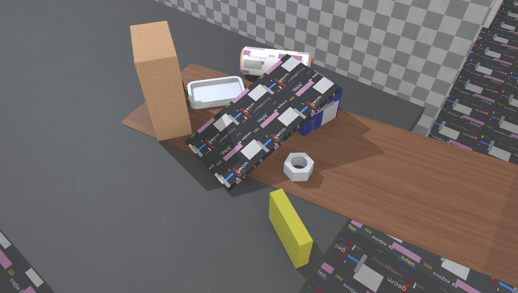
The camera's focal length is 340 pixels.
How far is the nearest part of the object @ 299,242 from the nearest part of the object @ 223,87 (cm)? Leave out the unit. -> 24.4
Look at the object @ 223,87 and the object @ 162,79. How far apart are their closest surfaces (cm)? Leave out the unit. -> 0.9
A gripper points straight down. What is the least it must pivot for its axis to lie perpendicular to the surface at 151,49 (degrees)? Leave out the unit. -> 0
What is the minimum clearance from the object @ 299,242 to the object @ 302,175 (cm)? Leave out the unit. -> 5.8
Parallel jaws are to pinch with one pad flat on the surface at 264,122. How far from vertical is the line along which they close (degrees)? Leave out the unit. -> 21
